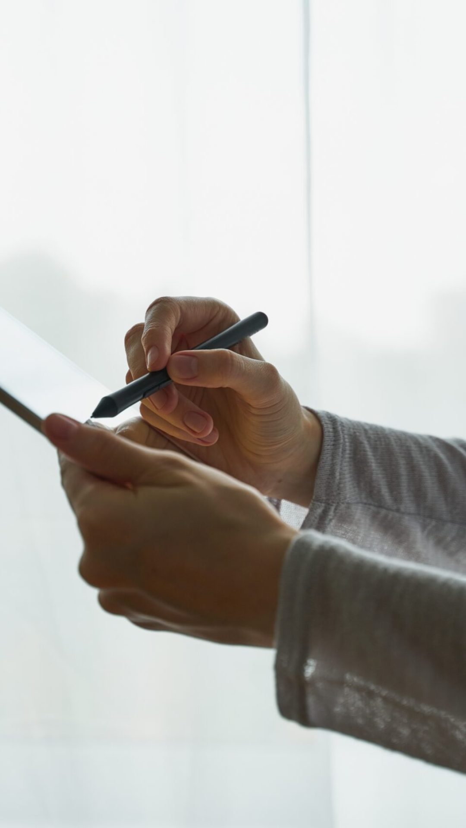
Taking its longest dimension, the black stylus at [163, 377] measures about 0.130 metres.
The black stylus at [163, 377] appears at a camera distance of 0.653 metres.
